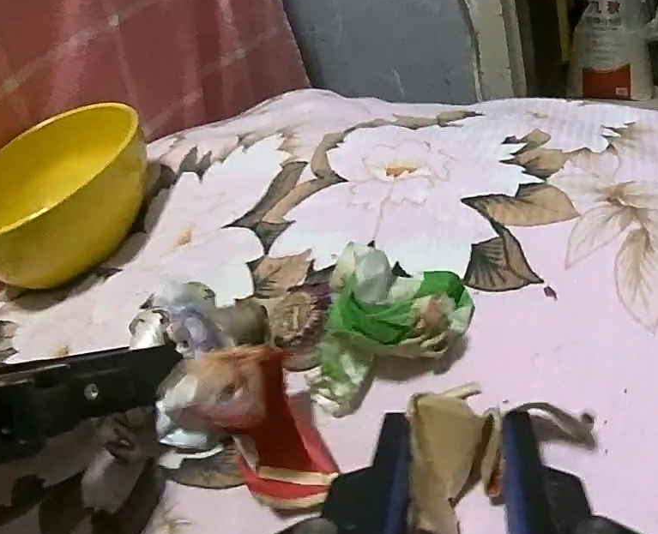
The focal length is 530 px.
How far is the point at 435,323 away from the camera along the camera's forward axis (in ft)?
0.48

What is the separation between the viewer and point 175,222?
29.1 cm

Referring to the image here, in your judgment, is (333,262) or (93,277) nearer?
(333,262)

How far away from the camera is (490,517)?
0.362 ft

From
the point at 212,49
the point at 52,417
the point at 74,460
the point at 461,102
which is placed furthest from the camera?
the point at 461,102

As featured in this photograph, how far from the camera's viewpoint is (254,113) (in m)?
0.37

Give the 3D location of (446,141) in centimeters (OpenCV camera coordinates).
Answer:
(5.0, -5.6, 22.6)

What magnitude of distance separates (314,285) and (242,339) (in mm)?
40

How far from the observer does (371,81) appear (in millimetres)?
672

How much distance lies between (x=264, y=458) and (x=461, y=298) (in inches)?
3.10

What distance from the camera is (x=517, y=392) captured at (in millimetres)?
134

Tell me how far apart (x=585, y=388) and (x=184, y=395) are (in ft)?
0.37

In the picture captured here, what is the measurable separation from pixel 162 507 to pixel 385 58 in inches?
24.12

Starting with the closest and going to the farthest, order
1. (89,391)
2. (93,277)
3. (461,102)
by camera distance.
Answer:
(89,391), (93,277), (461,102)

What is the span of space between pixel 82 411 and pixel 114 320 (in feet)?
0.37

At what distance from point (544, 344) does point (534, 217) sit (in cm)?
5.2

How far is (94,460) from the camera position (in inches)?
6.93

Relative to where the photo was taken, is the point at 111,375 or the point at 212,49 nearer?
the point at 111,375

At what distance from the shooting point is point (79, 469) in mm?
173

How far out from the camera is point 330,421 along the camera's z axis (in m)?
0.16

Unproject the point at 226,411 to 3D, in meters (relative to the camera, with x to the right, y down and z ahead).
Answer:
(-0.031, 0.041, 0.147)

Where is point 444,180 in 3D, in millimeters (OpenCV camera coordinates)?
(45, -35, 204)

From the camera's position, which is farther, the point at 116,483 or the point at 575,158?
the point at 575,158
